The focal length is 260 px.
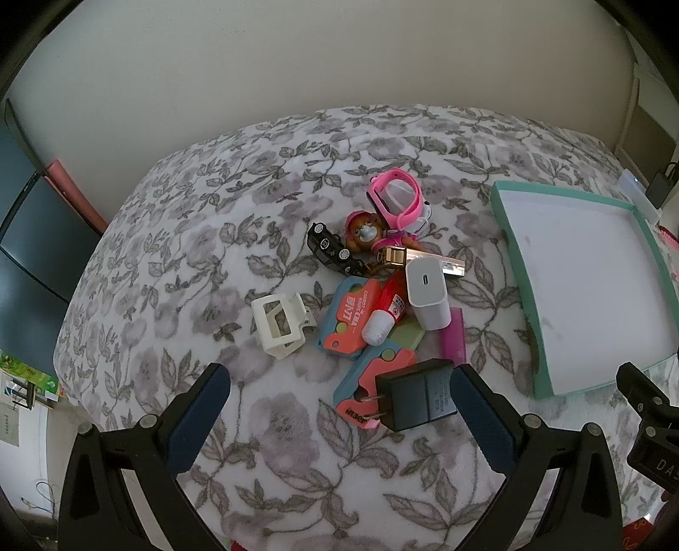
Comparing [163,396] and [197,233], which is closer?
[163,396]

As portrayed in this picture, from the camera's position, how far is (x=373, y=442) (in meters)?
0.18

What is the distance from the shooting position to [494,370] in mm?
183

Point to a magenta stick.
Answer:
[453,339]

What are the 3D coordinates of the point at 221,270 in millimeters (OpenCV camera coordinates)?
(-144, -26, 299)

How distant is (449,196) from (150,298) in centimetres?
43.1

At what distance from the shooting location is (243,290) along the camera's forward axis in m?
0.28

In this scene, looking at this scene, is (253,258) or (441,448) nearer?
(441,448)

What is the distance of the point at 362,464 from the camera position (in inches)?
6.74

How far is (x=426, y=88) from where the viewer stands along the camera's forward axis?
395 mm

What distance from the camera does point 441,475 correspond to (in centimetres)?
15.3

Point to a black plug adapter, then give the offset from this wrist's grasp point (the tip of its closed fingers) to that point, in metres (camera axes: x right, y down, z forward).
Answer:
(418, 394), offset (0.052, 0.032, 0.022)

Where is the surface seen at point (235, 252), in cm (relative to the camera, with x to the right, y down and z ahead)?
(-12.9, -4.9, 30.8)

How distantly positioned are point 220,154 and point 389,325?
527mm

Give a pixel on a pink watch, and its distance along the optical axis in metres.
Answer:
[397,199], 0.238 metres

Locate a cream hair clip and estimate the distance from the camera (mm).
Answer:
(279, 324), 219 mm

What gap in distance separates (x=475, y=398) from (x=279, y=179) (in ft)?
1.25

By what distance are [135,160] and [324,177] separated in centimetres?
86.3

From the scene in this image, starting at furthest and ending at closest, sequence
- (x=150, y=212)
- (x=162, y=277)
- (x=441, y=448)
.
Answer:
(x=150, y=212), (x=162, y=277), (x=441, y=448)

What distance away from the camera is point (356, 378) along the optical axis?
190 mm

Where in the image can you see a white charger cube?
[427, 293]

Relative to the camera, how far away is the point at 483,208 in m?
0.26
